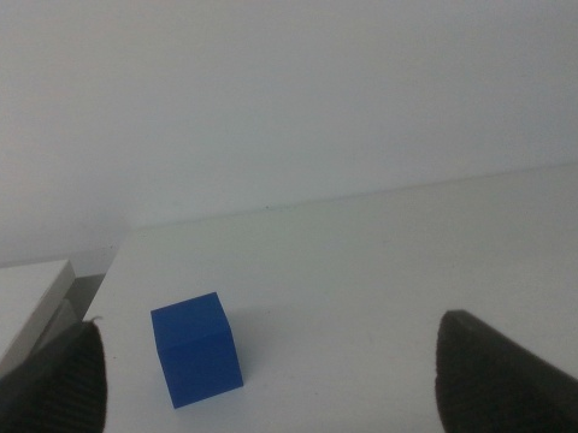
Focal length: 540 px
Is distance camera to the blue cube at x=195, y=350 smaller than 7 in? no
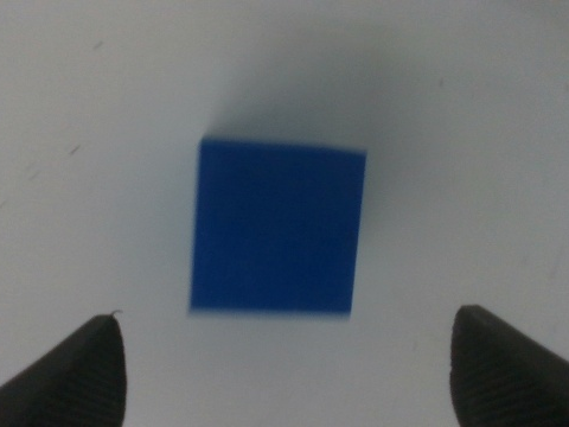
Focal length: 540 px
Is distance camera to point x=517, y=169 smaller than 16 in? yes
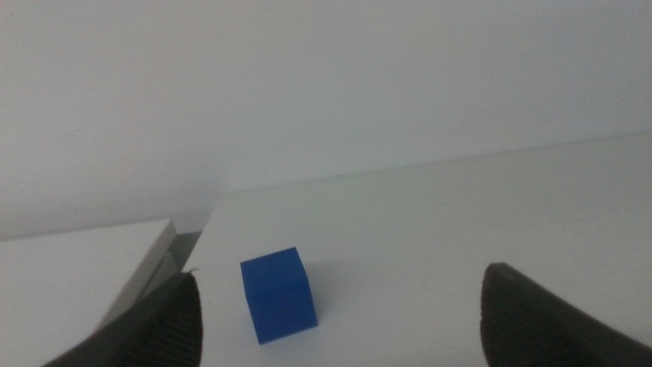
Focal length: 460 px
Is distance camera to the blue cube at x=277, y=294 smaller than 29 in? yes
